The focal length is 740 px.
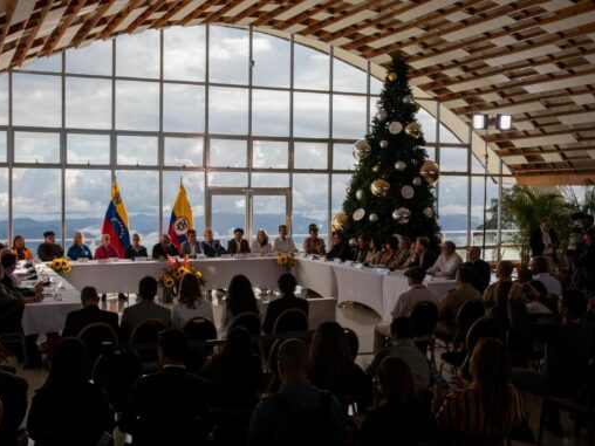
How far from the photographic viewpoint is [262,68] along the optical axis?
17342mm

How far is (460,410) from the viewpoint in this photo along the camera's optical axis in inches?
140

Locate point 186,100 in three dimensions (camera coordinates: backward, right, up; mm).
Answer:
(-16749, -2479, 2758)

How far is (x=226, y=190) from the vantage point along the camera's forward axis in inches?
670

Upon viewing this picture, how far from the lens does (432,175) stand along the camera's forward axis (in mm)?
12954

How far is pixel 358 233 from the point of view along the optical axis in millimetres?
13895

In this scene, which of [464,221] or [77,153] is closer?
[77,153]

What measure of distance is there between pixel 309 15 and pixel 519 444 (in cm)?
1141

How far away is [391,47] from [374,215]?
15.2 ft

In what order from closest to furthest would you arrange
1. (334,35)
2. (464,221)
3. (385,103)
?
(385,103)
(334,35)
(464,221)

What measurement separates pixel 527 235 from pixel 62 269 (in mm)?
9663

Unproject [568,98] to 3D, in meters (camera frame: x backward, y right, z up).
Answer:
(-14.85, 5.47, 2.50)

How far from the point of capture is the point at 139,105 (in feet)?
53.9

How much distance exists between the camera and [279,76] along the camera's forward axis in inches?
688

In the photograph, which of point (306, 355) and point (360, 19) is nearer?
point (306, 355)

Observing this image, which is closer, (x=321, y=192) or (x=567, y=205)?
(x=567, y=205)

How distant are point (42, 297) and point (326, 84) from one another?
37.5 ft

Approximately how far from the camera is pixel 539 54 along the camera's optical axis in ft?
44.5

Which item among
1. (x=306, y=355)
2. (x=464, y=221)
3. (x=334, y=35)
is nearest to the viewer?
(x=306, y=355)

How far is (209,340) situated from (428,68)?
1222cm

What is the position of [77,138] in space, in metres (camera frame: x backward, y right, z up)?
(-15.95, -4.67, 1.79)

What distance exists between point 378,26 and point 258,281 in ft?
19.2

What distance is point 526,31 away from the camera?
1320 cm
